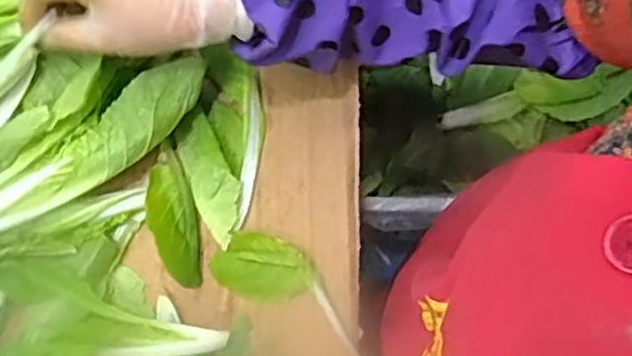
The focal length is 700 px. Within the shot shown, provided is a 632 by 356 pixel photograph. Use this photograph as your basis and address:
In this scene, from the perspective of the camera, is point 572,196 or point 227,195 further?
point 227,195

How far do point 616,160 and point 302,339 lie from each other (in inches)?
9.70

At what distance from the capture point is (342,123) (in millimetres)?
473

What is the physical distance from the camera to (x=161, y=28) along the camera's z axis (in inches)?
14.96

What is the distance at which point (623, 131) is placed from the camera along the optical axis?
26.3 centimetres

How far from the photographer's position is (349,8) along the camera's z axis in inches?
14.53

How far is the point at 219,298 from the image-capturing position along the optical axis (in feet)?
1.536

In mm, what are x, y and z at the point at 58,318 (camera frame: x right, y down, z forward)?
(-159, 88, 419)

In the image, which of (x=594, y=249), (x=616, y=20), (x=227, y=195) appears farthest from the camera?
(x=227, y=195)

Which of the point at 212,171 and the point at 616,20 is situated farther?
the point at 212,171

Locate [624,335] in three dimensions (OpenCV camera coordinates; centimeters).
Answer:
(9.5, 4.9, 24.3)

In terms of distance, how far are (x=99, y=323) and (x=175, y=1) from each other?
0.202m

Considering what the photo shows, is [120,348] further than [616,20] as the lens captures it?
Yes

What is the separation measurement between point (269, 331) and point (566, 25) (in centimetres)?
25.0

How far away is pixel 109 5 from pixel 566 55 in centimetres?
24.7

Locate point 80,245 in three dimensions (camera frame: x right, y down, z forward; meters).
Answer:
(-0.156, 0.045, 0.446)

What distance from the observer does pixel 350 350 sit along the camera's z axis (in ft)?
1.443

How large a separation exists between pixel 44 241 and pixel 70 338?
0.214 feet

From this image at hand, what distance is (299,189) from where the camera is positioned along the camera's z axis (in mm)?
474

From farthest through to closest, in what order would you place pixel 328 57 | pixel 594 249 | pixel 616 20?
pixel 328 57
pixel 616 20
pixel 594 249

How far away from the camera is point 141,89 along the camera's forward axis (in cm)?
44.2

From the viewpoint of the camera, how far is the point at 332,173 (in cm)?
47.2

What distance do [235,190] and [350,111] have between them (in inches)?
3.73
